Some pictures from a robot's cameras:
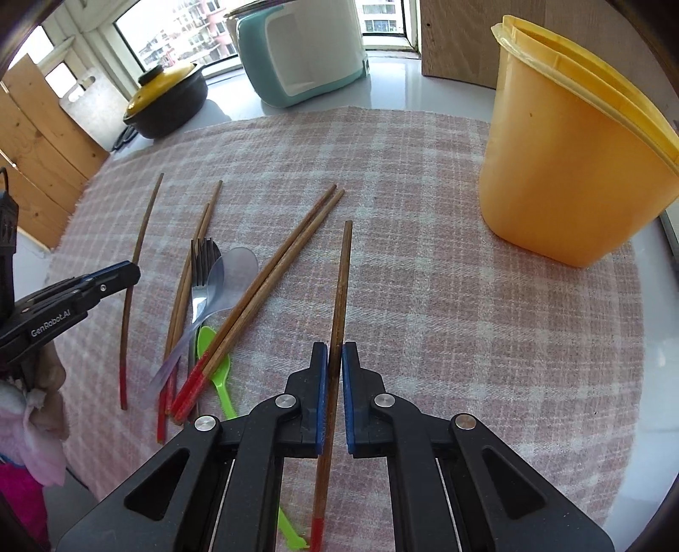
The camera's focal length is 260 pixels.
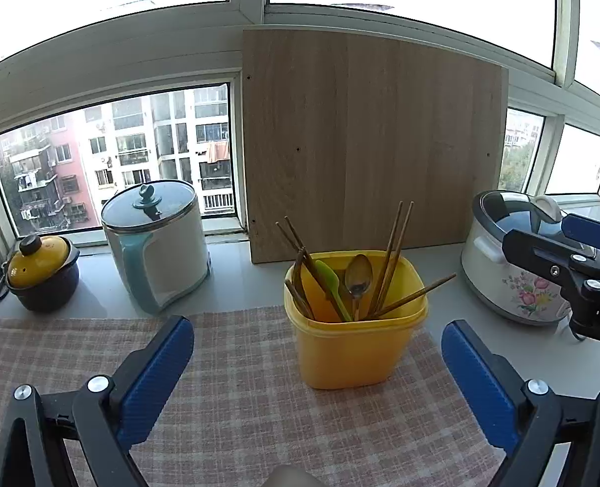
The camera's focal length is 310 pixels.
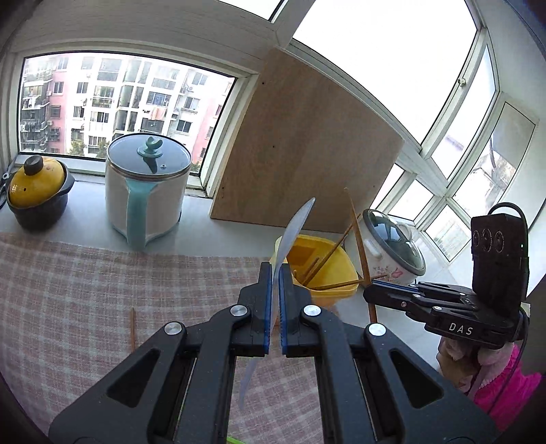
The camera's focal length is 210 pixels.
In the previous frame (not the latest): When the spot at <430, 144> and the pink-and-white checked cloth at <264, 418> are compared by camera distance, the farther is the spot at <430, 144>.
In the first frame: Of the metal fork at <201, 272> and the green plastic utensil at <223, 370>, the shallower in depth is the green plastic utensil.
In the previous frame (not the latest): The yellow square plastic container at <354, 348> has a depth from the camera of 29cm.
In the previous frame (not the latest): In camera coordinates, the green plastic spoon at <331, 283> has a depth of 35cm.
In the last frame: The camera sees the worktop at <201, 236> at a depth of 44cm.
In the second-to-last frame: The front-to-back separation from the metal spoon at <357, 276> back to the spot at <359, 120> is 12cm.
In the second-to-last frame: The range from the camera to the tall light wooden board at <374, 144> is 51cm.
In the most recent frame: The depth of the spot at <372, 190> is 68cm.
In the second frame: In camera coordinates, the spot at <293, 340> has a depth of 42cm.
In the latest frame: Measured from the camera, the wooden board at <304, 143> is 48cm away.
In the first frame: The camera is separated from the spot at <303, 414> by 7cm.
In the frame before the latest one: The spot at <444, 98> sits 49cm from the camera.
